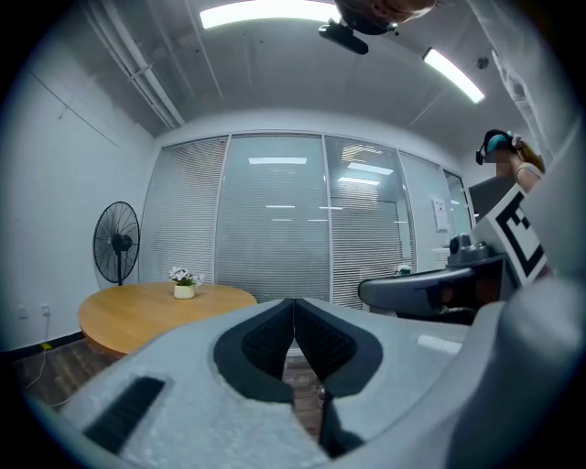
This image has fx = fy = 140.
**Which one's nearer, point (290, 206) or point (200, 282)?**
Point (200, 282)

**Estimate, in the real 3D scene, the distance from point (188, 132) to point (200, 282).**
6.6 feet

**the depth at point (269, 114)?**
4.9 feet

